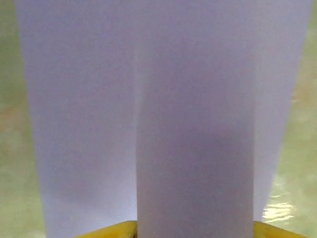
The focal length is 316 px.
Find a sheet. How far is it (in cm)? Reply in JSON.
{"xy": [93, 87], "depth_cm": 12.1}
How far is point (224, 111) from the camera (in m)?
0.062
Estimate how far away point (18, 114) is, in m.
0.120
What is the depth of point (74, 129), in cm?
12.1
